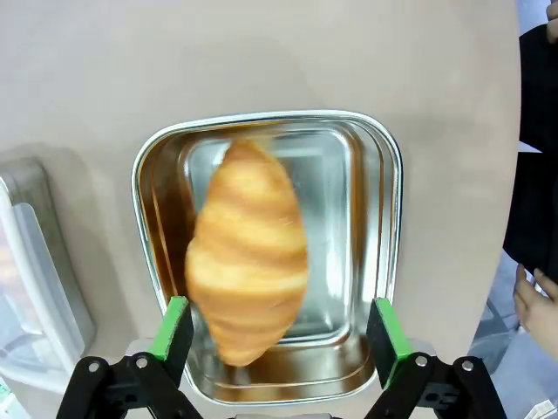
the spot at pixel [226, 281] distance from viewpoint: 14 cm.
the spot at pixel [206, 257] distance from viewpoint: 14 cm.
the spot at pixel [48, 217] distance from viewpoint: 18 cm.
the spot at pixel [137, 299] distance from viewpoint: 22 cm.
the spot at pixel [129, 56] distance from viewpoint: 16 cm.
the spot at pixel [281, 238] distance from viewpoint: 14 cm.
